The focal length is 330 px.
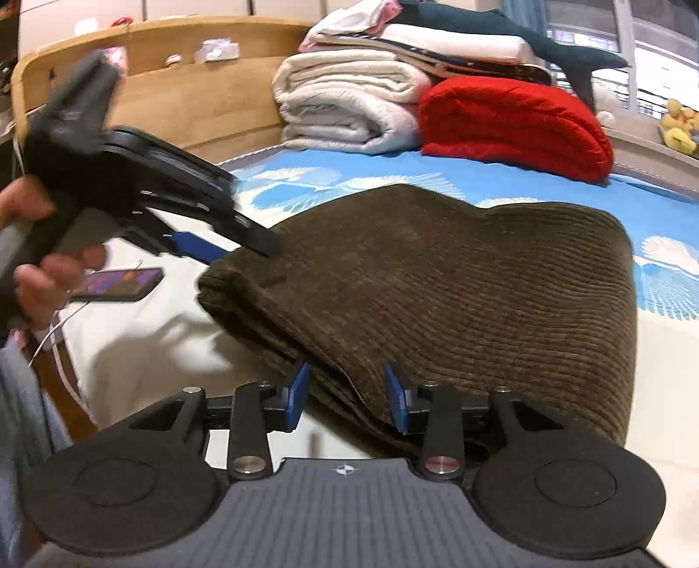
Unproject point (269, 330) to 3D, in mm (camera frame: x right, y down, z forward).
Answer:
(-45, 21, 184)

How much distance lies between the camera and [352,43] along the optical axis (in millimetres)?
868

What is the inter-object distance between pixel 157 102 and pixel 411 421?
1.15m

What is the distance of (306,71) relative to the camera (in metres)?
1.00

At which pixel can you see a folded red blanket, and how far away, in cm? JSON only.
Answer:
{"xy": [516, 122], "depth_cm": 67.2}

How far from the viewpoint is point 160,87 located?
77.1 centimetres

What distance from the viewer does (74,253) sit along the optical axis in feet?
0.47

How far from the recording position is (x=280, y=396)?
0.10 meters

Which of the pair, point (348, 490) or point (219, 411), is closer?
point (348, 490)

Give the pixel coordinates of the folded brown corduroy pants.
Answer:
(437, 289)

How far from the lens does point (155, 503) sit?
4.1 cm

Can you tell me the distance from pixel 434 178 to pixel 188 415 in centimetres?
69.4

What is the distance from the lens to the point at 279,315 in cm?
17.6

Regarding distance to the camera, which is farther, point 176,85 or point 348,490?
point 176,85

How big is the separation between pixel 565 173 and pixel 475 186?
0.34 metres

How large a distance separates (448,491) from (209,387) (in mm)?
222

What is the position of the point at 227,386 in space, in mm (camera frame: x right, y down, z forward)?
(-91, 71, 230)

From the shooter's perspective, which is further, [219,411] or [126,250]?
[126,250]

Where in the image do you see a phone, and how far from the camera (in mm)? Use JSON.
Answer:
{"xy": [118, 284], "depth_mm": 382}

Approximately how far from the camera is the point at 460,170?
28.55 inches

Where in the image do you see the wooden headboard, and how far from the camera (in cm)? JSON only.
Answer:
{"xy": [175, 101], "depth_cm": 83.3}
